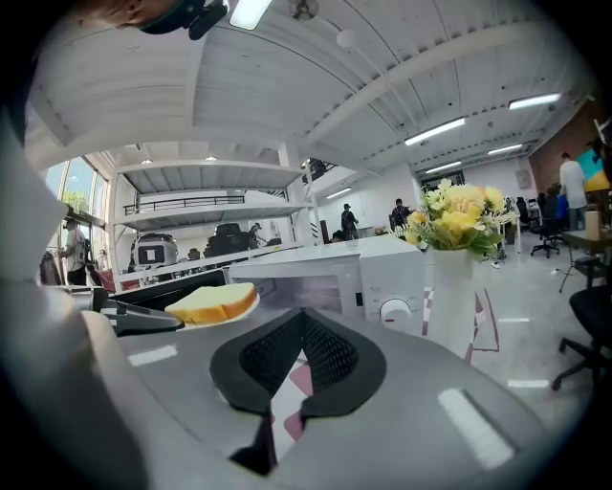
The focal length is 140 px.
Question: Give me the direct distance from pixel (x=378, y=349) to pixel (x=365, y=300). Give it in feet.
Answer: 0.4

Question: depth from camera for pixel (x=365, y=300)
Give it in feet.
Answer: 0.6

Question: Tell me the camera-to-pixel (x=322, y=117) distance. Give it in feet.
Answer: 6.3

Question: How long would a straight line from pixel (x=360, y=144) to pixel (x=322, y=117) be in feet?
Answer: 4.3

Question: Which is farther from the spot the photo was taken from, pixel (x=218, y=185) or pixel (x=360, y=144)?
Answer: pixel (x=360, y=144)

